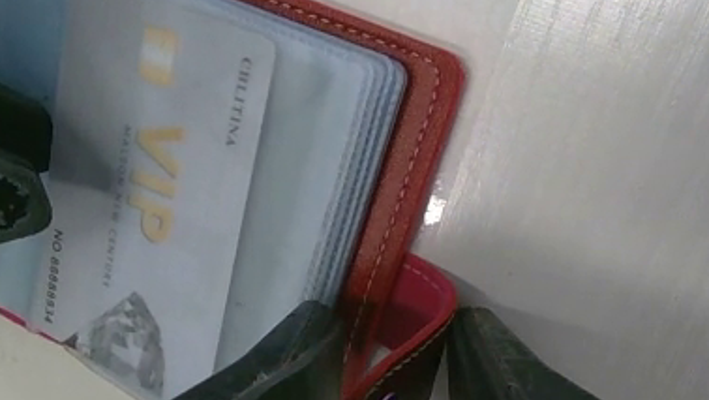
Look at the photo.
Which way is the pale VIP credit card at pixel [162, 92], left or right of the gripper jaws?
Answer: left
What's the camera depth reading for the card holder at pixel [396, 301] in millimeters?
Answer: 152
